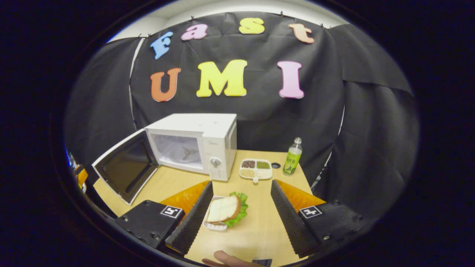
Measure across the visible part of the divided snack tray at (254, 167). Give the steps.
Actual span ~ 15.9 cm
Opposite edges: (239, 170), (272, 170)
Span in the image = 272 - 239 = 33 px
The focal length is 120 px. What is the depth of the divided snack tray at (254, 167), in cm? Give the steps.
Distance = focal length * actual span / span in the image = 120 * 15.9 / 33 = 57.8 cm
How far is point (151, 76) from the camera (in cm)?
62.5
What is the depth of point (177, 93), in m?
0.734
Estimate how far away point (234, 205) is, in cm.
25.1
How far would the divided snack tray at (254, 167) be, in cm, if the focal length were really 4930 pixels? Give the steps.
Distance = focal length * actual span / span in the image = 4930 * 15.9 / 33 = 2375.4 cm
